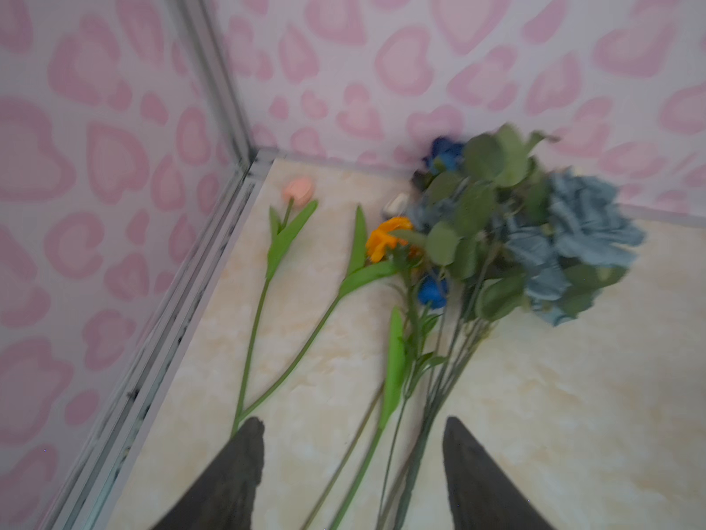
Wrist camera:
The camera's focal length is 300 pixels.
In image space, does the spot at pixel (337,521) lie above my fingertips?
No.
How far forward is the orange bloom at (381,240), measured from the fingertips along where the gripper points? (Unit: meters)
0.250 meters.
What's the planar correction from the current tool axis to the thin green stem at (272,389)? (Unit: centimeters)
7.5 centimeters left / 14.7 centimeters down.
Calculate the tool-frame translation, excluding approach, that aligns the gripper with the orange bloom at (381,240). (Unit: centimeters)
3.8 centimeters right / 3.9 centimeters down.
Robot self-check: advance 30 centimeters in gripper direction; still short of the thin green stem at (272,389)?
No.
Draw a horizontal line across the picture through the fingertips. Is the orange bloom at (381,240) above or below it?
Above.
